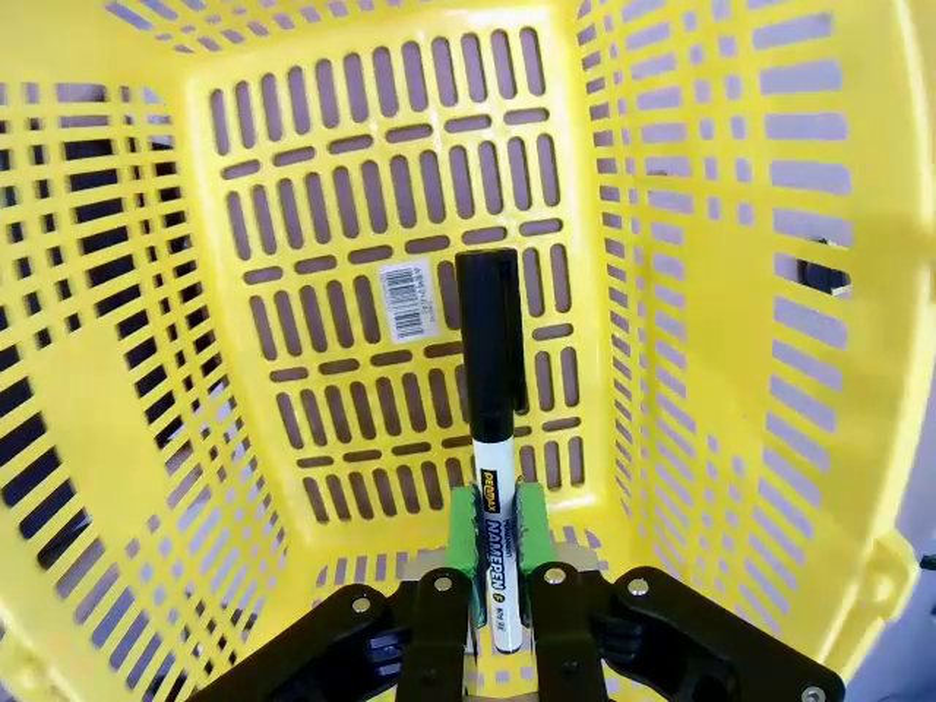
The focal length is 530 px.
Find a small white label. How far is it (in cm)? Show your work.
Location: (408, 302)
Edge pixels: (403, 264), (418, 338)
Apparent size = sqrt((418 - 403)^2 + (338 - 264)^2) = 76 px
True size: about 3.8 cm
Distance = focal length * true size / apparent size = 530 * 3.8 / 76 = 26.5 cm
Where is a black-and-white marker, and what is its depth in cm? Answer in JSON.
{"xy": [492, 379], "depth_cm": 13.0}
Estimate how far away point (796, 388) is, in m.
0.12
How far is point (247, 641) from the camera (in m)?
0.22
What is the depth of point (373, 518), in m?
0.30
